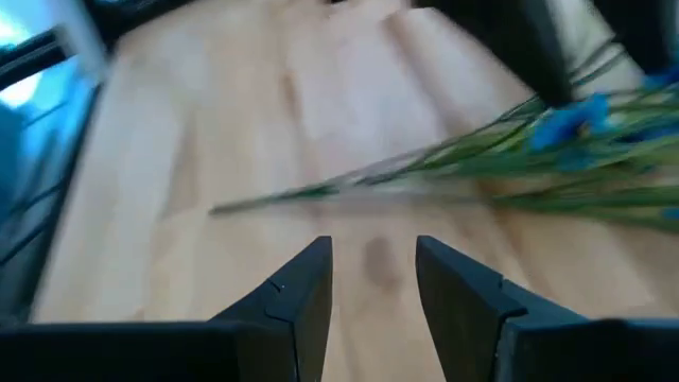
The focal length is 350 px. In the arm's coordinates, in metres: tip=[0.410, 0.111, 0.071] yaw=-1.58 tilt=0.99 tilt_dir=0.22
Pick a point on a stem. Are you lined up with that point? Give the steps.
Stem: at (424, 170)
Spot straight below the gripper: (419, 312)
Offset right in the image ≈ 0.013 m
Offset up in the image ≈ 0.083 m
Image right, in the arm's axes = (cos(yaw), sin(yaw)) = (cos(-1.58), sin(-1.58)) = (-0.009, -1.000)
Image up, in the arm's axes = (-sin(yaw), cos(yaw)) = (1.000, -0.009)
Move = offset right × image right + offset up × image up = 0.013 × (-0.009, -1.000) + 0.083 × (1.000, -0.009) = (0.083, -0.014) m
Target = tip + move = (0.410, 0.111) + (0.083, -0.014) = (0.493, 0.097) m
Length of the move = √(0.083² + (-0.014)²) = 0.084 m
Lined up (within 0.02 m)? 0.084 ≥ 0.02, so no
